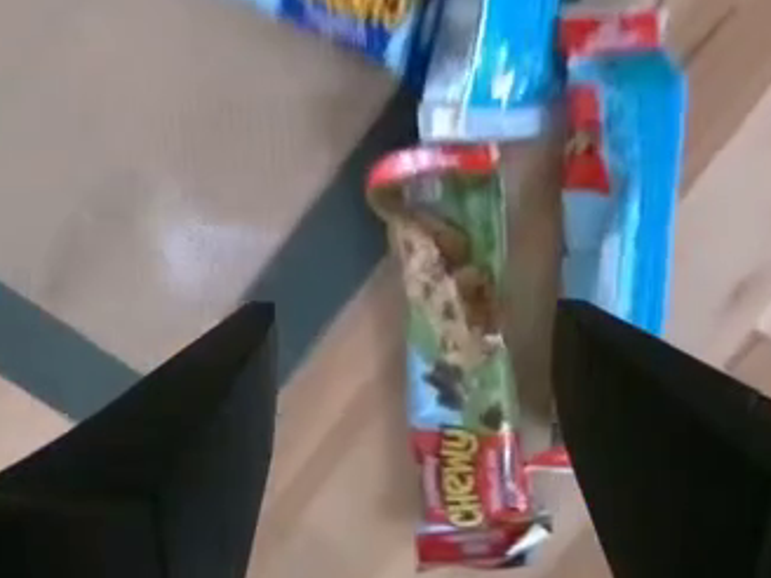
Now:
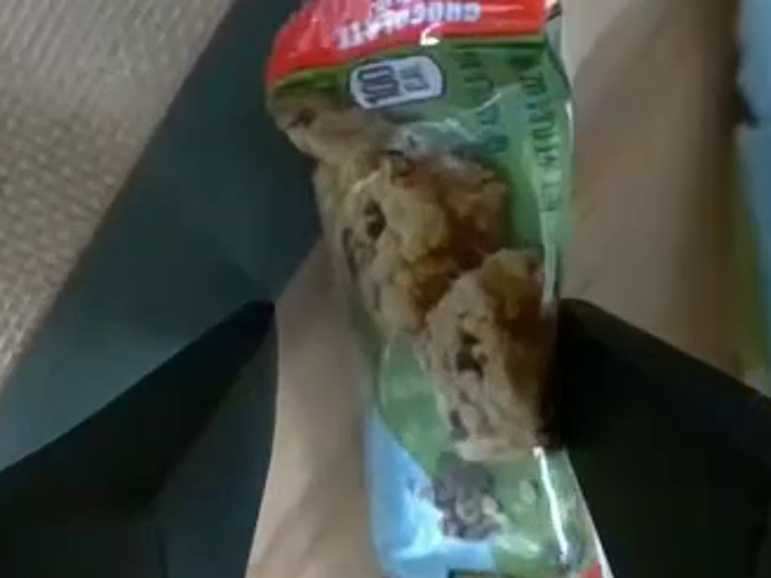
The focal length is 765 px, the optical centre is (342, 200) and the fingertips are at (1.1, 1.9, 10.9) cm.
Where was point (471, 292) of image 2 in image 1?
[450, 283]
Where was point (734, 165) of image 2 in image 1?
[552, 274]
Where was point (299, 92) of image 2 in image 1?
[381, 193]
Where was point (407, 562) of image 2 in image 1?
[421, 419]
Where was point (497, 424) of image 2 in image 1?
[460, 345]
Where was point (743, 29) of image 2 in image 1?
[557, 211]
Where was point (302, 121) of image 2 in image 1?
[381, 205]
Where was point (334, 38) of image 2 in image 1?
[397, 171]
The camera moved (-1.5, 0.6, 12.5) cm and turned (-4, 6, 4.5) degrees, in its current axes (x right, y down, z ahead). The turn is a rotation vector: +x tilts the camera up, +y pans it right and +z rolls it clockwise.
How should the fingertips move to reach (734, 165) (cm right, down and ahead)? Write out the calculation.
Match in image 1: (552, 274)
Lens distortion: small
Corrected for the turn = (552, 274) rotated by (4, -6, -4.5) degrees = (470, 206)
Parallax in x = 470 - 734 = -264 px
Pixels from centre = 470 - 342 = 128 px
Depth = (focal length * move right - pixels from centre * move ahead) / parallax = (765 * (-1.5) - 128 * 12.5) / (-264) = (-1147.5 - 1600) / (-264) = -2747.5 / (-264) = 10.4 cm
Right of the camera = (x - centre x) * depth / focal length = (734 - 342) * 10.4 / 765 = 5.3 cm
Down from the camera = (y - centre y) * depth / focal length = (165 - 200) * 10.4 / 765 = -0.5 cm
From the fingertips = (right, down, depth) - fingertips = (5.3, -0.5, 10.4) - (1.1, 1.9, 10.9) = (4.2, -2.4, -0.5) cm
If I closed now, would that point be between the fingertips? no
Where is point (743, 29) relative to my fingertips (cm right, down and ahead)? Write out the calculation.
Match in image 1: (557, 211)
Lens distortion: small
Corrected for the turn = (557, 211) rotated by (4, -6, -4.5) degrees = (471, 144)
Parallax in x = 471 - 743 = -272 px
Pixels from centre = 471 - 342 = 129 px
Depth = (focal length * move right - pixels from centre * move ahead) / parallax = (765 * (-1.5) - 129 * 12.5) / (-272) = (-1147.5 - 1612.5) / (-272) = -2760 / (-272) = 10.1 cm
Right of the camera = (x - centre x) * depth / focal length = (743 - 342) * 10.1 / 765 = 5.3 cm
Down from the camera = (y - centre y) * depth / focal length = (29 - 200) * 10.1 / 765 = -2.3 cm
From the fingertips = (right, down, depth) - fingertips = (5.3, -2.3, 10.1) - (1.1, 1.9, 10.9) = (4.2, -4.2, -0.8) cm
If I closed now, would that point be between the fingertips? no
